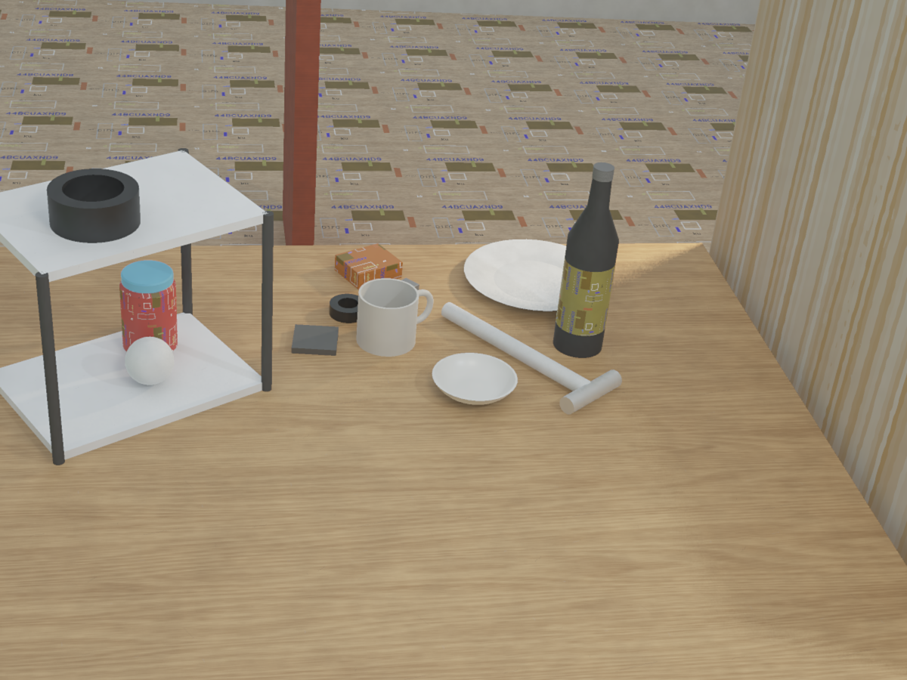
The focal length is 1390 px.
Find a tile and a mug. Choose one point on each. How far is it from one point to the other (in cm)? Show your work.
Tile: pixel (315, 340), depth ≈ 207.2 cm
Mug: pixel (389, 316), depth ≈ 203.1 cm
Difference across the image ≈ 11.8 cm
Depth difference = 207.2 - 203.1 = 4.1 cm
Total distance = sqrt(difference across the image^2 + depth difference^2) = sqrt(11.8^2 + 4.1^2) = 12.5 cm
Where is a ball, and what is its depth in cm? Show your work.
Position in the image: (149, 360)
Edge pixels: (125, 361), (173, 361)
Span in the image = 173 - 125 = 48 px
Real span ≈ 6.5 cm
Distance = focal length * real span / span in the image = 1390 * 6.5 / 48 = 188.2 cm
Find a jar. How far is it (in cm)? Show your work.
Position in the image: (148, 303)
Edge pixels: (120, 306), (176, 305)
Span in the image = sqrt((176 - 120)^2 + (306 - 305)^2) = 56 px
Real span ≈ 7.8 cm
Distance = focal length * real span / span in the image = 1390 * 7.8 / 56 = 193.6 cm
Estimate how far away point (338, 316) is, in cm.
213.6
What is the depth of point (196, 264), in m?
2.253
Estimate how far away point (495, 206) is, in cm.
405.7
